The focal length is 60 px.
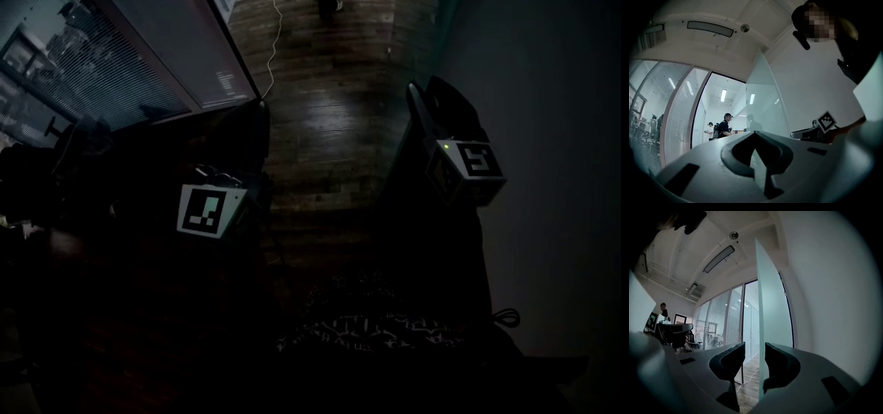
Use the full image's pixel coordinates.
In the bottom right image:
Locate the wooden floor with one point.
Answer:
(747, 398)

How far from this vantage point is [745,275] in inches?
59.05

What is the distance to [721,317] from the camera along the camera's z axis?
1444 mm

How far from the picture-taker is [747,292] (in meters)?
1.35

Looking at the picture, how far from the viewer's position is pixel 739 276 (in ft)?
5.33

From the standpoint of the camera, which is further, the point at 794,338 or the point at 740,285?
the point at 740,285

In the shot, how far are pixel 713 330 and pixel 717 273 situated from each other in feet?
8.28

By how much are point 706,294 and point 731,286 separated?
1.98 metres

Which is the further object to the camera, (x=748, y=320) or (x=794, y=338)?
(x=748, y=320)

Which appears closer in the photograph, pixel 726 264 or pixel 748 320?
pixel 748 320

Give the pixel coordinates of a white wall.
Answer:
(827, 310)

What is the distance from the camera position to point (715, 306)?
1714 mm

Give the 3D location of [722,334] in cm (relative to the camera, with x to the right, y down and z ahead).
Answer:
(-80.7, 52.7, 128.8)

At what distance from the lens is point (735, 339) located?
3.659 feet

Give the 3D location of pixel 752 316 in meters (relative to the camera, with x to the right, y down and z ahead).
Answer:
(-0.060, 0.071, 1.143)

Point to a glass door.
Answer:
(774, 310)

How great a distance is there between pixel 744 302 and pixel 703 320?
1.93 m

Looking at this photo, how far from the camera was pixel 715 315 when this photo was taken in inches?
62.33

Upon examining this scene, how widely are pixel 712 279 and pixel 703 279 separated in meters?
0.53

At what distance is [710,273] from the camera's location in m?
2.13
